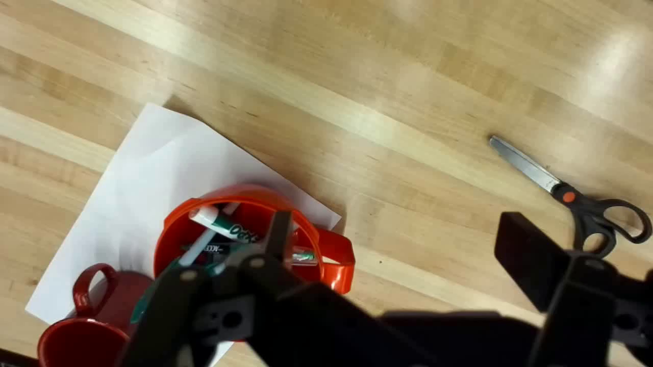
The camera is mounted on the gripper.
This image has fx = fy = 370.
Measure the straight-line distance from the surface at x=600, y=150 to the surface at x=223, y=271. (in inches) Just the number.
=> 15
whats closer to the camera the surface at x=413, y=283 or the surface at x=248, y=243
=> surface at x=248, y=243
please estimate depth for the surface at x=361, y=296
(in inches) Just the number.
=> 16
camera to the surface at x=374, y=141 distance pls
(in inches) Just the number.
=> 14
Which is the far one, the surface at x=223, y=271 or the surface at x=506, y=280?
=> surface at x=506, y=280
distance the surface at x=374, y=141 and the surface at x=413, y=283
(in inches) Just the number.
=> 7
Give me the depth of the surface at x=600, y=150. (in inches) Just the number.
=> 14
